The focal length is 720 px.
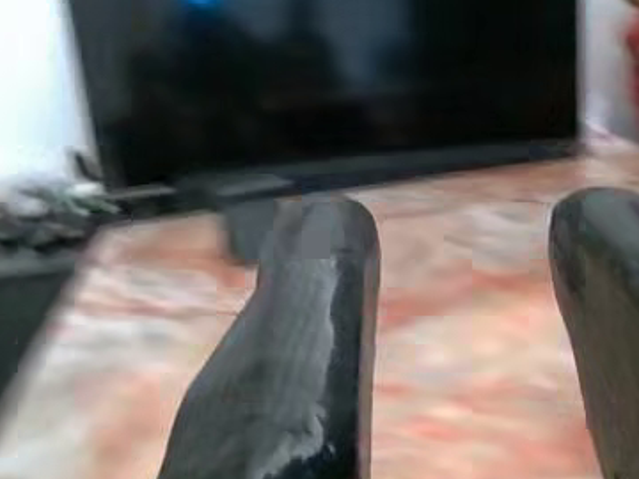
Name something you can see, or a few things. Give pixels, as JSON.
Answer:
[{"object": "black television", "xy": [323, 18]}]

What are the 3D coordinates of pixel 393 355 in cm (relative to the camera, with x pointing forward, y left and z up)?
(48.4, -5.0, -7.8)

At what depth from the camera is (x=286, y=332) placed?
0.218ft

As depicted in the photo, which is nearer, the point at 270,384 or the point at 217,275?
the point at 270,384

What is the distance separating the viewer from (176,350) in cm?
53.7

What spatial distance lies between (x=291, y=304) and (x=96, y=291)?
65.4 centimetres

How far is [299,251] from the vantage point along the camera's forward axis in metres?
0.080

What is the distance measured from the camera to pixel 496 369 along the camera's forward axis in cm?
44.7

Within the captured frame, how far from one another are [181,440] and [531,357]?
1.388 feet

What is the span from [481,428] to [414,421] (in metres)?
0.038

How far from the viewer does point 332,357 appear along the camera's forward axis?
64 millimetres

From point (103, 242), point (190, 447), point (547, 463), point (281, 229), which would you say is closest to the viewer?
point (190, 447)

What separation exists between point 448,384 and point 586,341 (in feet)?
1.180

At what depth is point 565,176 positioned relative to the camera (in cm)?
87.8

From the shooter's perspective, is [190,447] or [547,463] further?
[547,463]

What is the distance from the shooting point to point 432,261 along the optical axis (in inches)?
25.44

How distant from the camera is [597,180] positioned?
0.850 metres

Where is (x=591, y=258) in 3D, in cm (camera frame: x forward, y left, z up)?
(8.4, -3.2, -0.2)
